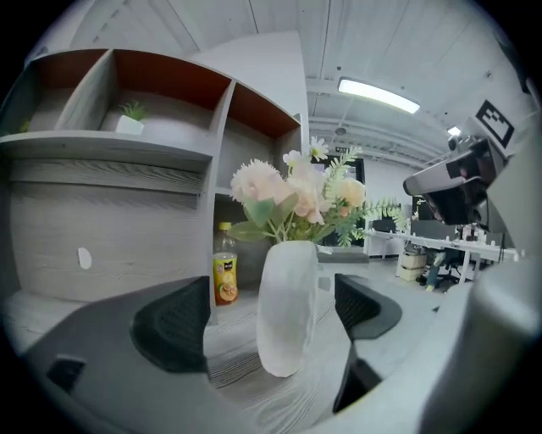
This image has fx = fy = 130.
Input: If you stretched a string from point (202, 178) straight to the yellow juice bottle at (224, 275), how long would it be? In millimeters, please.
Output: I'd say 237 millimeters.
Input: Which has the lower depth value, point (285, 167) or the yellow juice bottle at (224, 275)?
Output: Pretty sure it's the yellow juice bottle at (224, 275).
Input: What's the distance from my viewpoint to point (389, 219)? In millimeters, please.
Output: Roughly 2170 millimeters.
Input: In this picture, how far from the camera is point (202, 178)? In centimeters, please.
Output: About 26.3 centimeters.
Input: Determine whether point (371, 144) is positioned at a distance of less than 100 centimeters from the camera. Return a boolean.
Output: false
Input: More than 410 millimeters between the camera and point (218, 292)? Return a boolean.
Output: false
